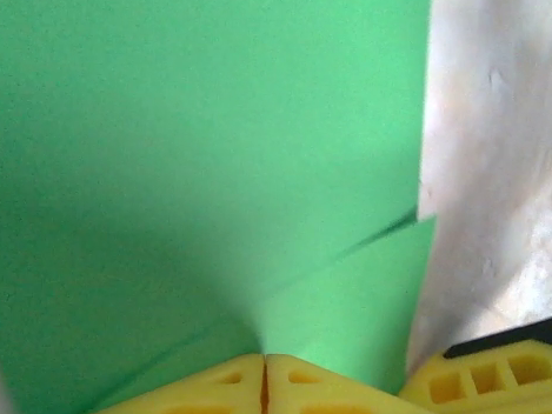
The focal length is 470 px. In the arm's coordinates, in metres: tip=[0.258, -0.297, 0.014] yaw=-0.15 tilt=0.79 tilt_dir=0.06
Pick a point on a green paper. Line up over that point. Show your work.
Green paper: at (155, 118)
Spot straight below the gripper: (258, 373)
Gap right in the picture ≈ -0.021 m
Gap up in the picture ≈ 0.053 m
Picture right, in the arm's axes = (cos(yaw), sin(yaw)) = (cos(-0.15), sin(-0.15)) = (0.989, -0.149)
Picture up, in the arm's axes = (-sin(yaw), cos(yaw)) = (0.149, 0.989)
Move = gap right · picture right + gap up · picture up = -0.021 · (0.989, -0.149) + 0.053 · (0.149, 0.989) = (-0.013, 0.056) m
New position = tip + move = (0.258, -0.297) + (-0.013, 0.056) = (0.245, -0.241) m
Length of the move = √((-0.013)² + 0.056²) = 0.057 m
Lined up before the move (within 0.02 m)? 0.057 ≥ 0.02, so no
